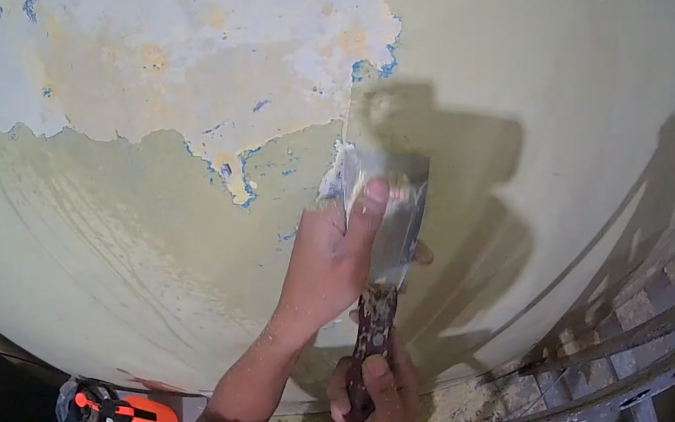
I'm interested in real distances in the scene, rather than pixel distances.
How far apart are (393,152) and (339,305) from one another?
0.360 ft

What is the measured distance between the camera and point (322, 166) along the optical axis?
215mm

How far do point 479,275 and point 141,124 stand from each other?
416 millimetres

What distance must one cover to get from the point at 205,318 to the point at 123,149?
0.893 feet

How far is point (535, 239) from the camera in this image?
350 millimetres

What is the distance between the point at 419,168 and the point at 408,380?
0.16m

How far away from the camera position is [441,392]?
1212 mm

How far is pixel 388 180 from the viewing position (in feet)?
0.70

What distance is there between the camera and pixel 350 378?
0.688ft

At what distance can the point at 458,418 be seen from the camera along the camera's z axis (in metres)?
1.13

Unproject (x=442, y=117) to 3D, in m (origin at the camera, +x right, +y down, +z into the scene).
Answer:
(0.073, -0.063, 0.198)

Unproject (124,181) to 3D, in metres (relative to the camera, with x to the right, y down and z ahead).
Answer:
(-0.163, -0.021, 0.197)

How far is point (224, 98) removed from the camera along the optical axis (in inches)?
6.55

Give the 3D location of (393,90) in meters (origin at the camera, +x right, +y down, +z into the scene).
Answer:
(0.035, -0.074, 0.179)

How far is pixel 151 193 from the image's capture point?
0.21 meters

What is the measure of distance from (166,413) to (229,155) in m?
0.80

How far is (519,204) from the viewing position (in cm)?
28.8
